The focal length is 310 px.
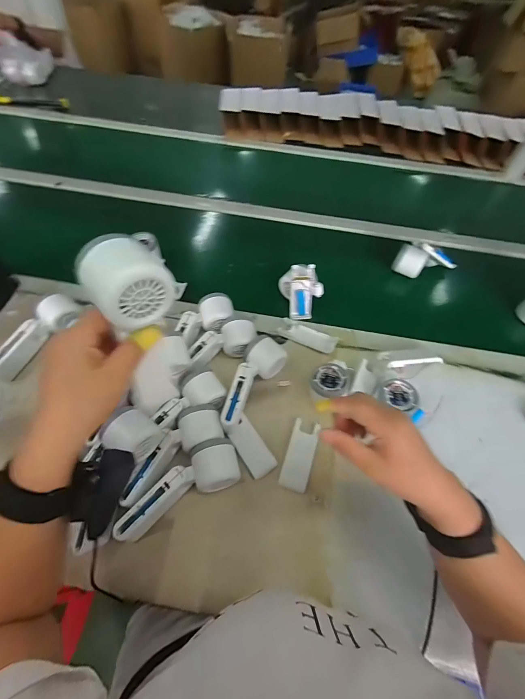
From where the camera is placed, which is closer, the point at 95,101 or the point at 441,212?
the point at 441,212

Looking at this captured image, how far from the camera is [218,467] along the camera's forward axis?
40.6 centimetres

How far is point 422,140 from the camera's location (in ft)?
2.919

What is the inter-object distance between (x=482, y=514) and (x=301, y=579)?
21.1cm

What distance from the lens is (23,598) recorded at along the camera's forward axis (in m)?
0.228

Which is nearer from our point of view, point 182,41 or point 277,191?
point 277,191

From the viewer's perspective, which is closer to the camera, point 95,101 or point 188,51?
point 95,101

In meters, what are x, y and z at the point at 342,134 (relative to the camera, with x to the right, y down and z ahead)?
(0.242, -0.656, 0.930)

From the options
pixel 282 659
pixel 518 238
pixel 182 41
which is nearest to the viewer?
pixel 282 659

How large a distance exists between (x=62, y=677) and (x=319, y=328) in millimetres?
498

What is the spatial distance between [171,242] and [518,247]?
1.389 metres

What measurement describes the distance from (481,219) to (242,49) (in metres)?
1.781

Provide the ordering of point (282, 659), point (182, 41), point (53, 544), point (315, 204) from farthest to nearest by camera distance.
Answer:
1. point (182, 41)
2. point (315, 204)
3. point (53, 544)
4. point (282, 659)

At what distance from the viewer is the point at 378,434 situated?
282 millimetres

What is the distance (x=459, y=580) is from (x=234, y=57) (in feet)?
8.308

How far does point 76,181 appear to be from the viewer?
74.4 cm

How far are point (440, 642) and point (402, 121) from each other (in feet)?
3.764

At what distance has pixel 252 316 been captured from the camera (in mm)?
587

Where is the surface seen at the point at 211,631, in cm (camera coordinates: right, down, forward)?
(-4.1, 22.8, 24.7)

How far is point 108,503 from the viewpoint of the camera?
26.3 cm

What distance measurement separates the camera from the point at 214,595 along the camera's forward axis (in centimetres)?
35.8

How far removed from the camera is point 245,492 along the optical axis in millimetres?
413

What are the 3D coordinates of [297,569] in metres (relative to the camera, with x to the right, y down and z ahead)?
(0.042, 0.264, 0.365)
